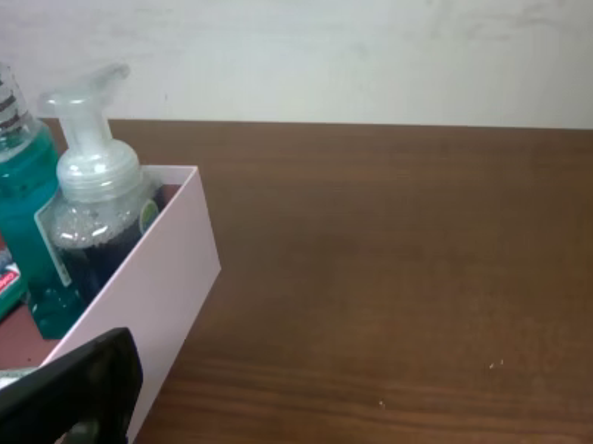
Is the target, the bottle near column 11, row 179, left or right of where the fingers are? left
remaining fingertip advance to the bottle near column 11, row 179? roughly 16.5 cm
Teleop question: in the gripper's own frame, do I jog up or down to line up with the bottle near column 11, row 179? down
